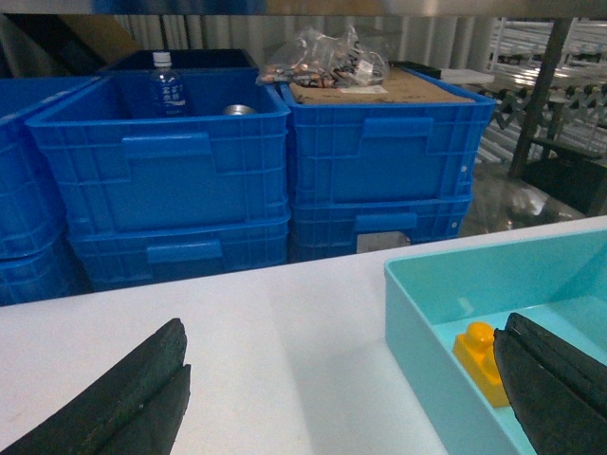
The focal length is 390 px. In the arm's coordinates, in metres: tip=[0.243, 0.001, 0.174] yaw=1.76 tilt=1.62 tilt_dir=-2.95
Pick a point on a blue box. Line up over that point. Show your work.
Blue box: pixel (427, 322)
Going straight down, the gripper lands: below the image
Offset right in the image ≈ 0.084 m
Offset up in the image ≈ 0.161 m
Image right, in the arm's axes = (cos(yaw), sin(yaw)) = (cos(1.76), sin(1.76)) = (-0.188, 0.982)
Image up, in the arm's axes = (-sin(yaw), cos(yaw)) = (-0.982, -0.188)
Move = offset right × image right + offset up × image up = 0.084 × (-0.188, 0.982) + 0.161 × (-0.982, -0.188) = (-0.174, 0.052) m
Target = tip + move = (0.243, 0.001) + (-0.174, 0.052) = (0.069, 0.053) m
Length of the move = √((-0.174)² + 0.052²) = 0.182 m
Lined up before moving (within 0.02 m)? 0.182 ≥ 0.02, so no
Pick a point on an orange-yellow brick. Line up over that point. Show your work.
Orange-yellow brick: pixel (482, 360)
Going straight down, the gripper lands: below the image
Offset right in the image ≈ 0.144 m
Offset up in the image ≈ 0.173 m
Image right, in the arm's axes = (cos(yaw), sin(yaw)) = (cos(1.76), sin(1.76)) = (-0.188, 0.982)
Image up, in the arm's axes = (-sin(yaw), cos(yaw)) = (-0.982, -0.188)
Move = offset right × image right + offset up × image up = 0.144 × (-0.188, 0.982) + 0.173 × (-0.982, -0.188) = (-0.197, 0.109) m
Target = tip + move = (0.243, 0.001) + (-0.197, 0.109) = (0.046, 0.110) m
Length of the move = √((-0.197)² + 0.109²) = 0.225 m
Lined up before moving (within 0.02 m)? 0.225 ≥ 0.02, so no
